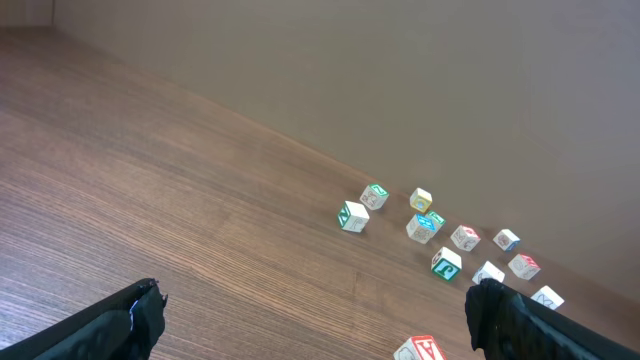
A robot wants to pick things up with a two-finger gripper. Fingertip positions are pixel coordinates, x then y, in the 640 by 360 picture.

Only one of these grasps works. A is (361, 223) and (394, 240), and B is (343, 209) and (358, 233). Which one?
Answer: B

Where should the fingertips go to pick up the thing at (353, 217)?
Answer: [[334, 210], [366, 229]]

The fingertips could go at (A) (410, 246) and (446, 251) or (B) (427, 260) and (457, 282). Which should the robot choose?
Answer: B

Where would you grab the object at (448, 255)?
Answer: [[426, 257], [459, 277]]

